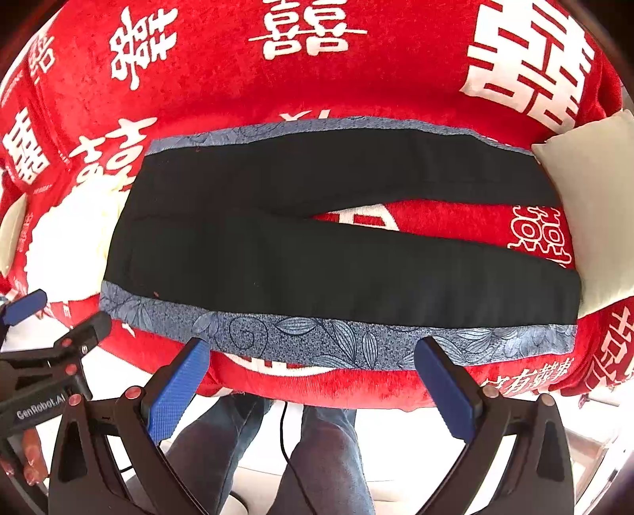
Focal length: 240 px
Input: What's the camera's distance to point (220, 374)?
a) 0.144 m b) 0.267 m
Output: b)
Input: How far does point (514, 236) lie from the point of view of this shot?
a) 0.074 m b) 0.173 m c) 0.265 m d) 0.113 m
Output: c)
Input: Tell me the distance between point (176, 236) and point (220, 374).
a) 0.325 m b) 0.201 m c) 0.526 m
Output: b)
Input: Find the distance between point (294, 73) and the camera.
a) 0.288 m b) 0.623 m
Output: a)
